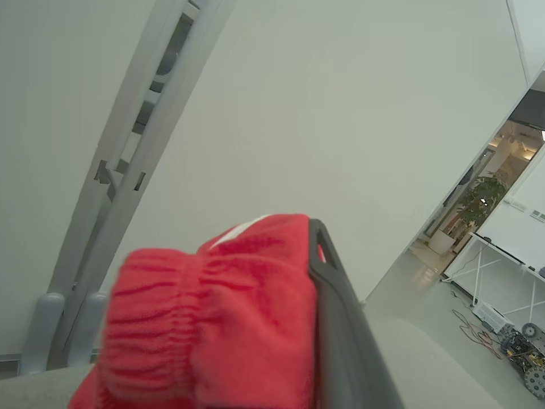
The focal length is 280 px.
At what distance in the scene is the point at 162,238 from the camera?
0.564 metres

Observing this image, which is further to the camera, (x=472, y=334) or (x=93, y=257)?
(x=472, y=334)

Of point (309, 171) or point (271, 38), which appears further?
point (309, 171)

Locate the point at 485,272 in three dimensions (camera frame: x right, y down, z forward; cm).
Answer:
(235.6, 75.6, 285.5)

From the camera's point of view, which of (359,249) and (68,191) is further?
(359,249)

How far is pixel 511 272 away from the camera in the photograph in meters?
2.634

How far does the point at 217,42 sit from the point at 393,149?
0.535 meters

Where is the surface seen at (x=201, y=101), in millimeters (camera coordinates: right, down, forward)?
(-115, -169, 465)

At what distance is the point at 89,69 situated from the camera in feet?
1.245

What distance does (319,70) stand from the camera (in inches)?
20.67

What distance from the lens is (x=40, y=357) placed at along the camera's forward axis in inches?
21.06

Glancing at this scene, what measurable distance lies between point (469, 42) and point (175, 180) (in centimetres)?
80.1

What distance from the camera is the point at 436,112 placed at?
0.751 metres

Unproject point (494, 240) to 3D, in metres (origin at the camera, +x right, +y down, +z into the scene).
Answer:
(2.463, 0.403, 2.852)

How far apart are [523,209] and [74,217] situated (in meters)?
3.736

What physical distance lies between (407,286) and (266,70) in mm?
2621

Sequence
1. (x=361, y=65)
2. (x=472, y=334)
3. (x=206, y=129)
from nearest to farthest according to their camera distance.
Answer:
(x=206, y=129) → (x=361, y=65) → (x=472, y=334)

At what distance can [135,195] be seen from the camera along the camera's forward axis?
0.500m

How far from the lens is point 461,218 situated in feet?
12.039

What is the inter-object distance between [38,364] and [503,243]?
3695 millimetres

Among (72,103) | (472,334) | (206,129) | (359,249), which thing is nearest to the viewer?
(72,103)

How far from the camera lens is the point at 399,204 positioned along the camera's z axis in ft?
2.985

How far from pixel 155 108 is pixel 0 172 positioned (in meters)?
0.221
